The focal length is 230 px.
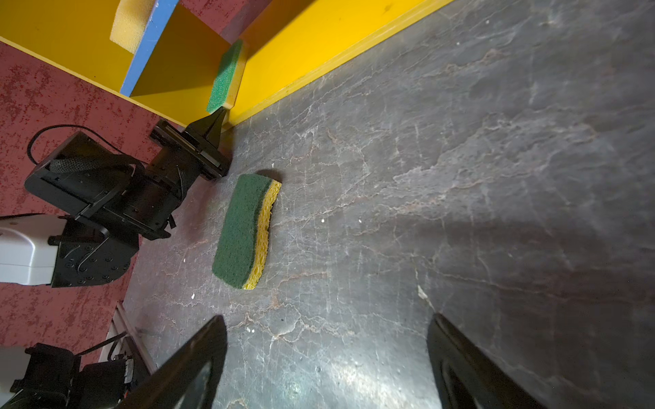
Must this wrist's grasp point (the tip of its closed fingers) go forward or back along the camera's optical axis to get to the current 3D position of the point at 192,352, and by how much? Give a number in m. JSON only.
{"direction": "back", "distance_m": 0.021}

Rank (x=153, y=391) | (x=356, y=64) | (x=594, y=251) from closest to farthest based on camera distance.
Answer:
(x=153, y=391), (x=594, y=251), (x=356, y=64)

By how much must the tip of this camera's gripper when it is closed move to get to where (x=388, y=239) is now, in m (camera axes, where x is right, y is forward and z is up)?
(0.044, 0.063, 0.025)

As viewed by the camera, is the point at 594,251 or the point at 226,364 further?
the point at 226,364

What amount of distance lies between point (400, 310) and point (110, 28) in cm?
51.3

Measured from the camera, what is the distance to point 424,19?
18.6 centimetres

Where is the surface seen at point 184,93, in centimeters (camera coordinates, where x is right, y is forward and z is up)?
(-24.9, 41.3, 17.9)

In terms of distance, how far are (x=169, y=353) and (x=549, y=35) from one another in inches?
19.82

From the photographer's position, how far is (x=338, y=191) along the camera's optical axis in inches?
7.88

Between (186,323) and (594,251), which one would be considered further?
(186,323)

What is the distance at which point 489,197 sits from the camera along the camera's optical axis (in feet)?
0.415

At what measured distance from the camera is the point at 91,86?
1.935 feet

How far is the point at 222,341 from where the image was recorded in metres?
0.094

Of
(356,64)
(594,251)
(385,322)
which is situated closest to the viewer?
(594,251)

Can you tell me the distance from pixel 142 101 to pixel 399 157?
1.361 ft

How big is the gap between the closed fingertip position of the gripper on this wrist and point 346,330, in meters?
0.077

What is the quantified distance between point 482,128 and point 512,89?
0.024m

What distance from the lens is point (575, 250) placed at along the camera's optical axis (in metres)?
0.100

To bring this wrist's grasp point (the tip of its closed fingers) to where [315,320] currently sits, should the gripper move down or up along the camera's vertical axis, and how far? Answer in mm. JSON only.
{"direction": "down", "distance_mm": 37}

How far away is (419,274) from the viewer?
14.0 cm

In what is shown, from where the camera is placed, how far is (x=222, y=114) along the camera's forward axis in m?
0.369

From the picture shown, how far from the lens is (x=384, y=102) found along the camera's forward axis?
19.1 centimetres

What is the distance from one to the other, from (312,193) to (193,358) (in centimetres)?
16.0

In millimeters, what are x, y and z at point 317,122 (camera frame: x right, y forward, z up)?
(-6, 243, 77)

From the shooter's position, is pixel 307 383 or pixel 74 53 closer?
pixel 307 383

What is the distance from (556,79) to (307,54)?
227 millimetres

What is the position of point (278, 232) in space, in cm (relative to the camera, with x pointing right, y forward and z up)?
(-4.7, 24.0, -3.2)
